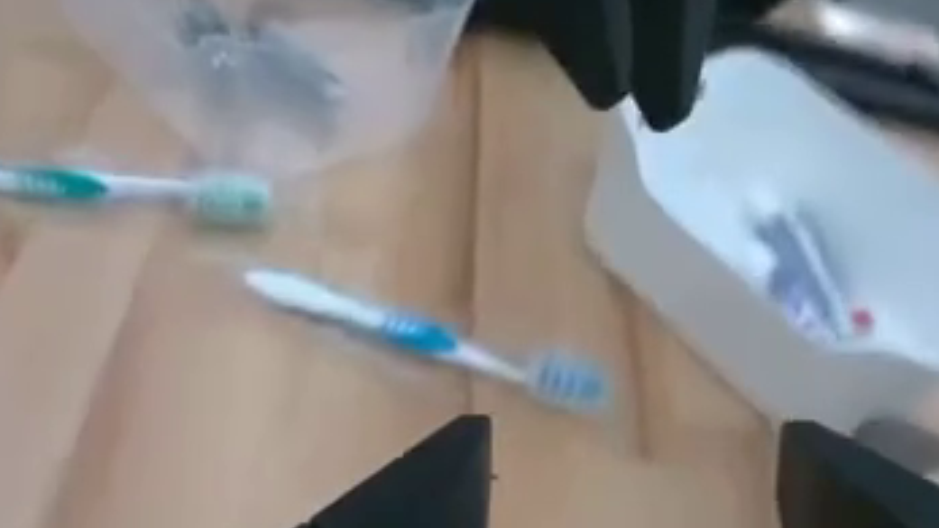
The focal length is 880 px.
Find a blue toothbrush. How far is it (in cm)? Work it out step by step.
Location: (561, 377)
Endpoints: (244, 274), (606, 395)
Span in pixels = sqrt((606 - 244)**2 + (395 - 274)**2) = 382 px
Physical span ~ 15.9 cm
Depth = focal length * physical span / span in pixels = 880 * 15.9 / 382 = 36.6 cm
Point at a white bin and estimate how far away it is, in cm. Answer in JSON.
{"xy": [934, 266], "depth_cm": 45.4}
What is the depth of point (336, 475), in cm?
32.0
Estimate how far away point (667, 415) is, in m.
0.39
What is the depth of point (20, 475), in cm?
28.5
